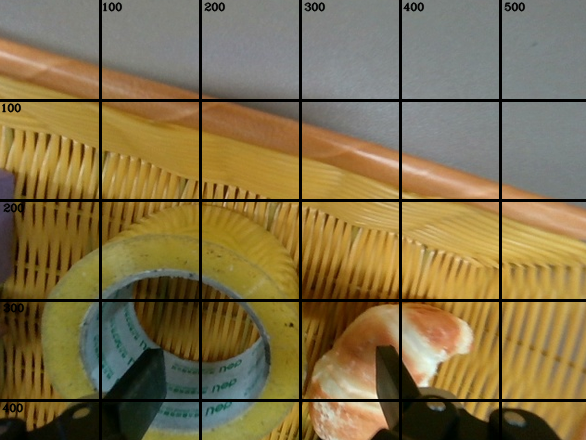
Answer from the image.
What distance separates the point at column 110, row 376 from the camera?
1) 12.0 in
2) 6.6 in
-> 2)
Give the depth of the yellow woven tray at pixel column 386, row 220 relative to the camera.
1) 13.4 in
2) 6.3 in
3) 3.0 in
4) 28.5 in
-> 2)
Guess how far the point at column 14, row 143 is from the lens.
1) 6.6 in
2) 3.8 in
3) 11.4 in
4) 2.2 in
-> 1)
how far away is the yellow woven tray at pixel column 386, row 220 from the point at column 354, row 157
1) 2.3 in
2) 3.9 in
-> 1)
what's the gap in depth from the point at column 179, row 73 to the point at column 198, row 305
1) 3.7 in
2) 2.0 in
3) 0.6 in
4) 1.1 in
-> 4)
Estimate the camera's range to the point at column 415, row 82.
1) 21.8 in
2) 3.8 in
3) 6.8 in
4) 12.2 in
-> 3)
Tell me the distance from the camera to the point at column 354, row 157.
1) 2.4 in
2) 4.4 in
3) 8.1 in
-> 2)
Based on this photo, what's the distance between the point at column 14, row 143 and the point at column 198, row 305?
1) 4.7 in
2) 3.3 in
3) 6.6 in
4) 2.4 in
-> 1)
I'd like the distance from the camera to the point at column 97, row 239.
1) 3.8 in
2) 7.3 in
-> 2)
